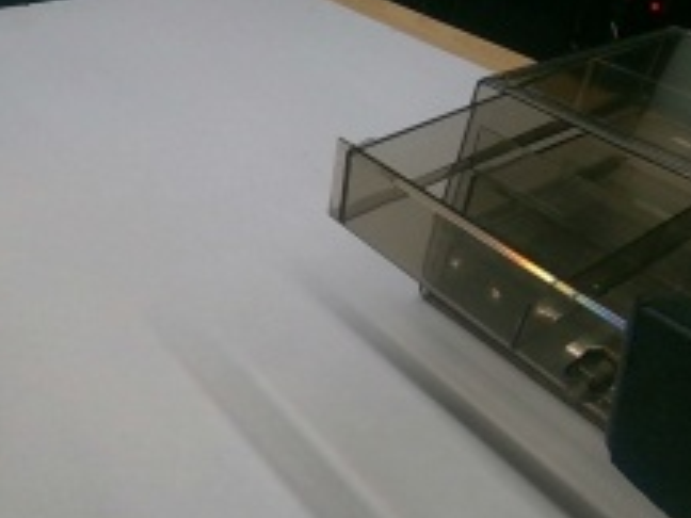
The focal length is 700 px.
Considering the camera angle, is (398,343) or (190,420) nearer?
(190,420)

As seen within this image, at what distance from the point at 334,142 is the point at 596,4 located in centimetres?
177.5

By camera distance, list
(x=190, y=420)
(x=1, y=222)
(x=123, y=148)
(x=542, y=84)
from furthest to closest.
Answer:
(x=123, y=148) > (x=1, y=222) > (x=542, y=84) > (x=190, y=420)

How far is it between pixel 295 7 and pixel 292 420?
477 millimetres

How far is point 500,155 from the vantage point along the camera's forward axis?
0.870ft

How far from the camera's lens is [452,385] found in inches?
11.23

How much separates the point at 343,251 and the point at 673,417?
0.260 metres

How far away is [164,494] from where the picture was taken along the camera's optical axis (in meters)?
0.221

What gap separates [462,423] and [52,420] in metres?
0.151

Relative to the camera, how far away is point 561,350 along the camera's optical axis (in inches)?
7.54

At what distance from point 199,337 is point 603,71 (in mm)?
193

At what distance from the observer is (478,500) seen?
9.59 inches

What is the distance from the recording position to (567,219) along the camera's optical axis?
0.257 meters

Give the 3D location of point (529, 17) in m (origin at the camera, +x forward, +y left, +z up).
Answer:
(1.900, -0.455, 0.615)

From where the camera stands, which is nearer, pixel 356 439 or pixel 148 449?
pixel 148 449

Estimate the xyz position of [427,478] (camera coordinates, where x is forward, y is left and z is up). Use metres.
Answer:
(0.247, -0.027, -0.076)

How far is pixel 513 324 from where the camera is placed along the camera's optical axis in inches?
7.92

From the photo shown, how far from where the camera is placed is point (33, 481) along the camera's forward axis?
21.4cm

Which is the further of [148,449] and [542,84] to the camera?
[542,84]

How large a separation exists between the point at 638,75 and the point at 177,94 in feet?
0.914

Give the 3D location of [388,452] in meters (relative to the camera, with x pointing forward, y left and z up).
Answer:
(0.253, -0.014, -0.069)

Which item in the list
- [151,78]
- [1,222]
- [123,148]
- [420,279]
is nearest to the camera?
[420,279]

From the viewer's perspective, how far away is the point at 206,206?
1.181 ft
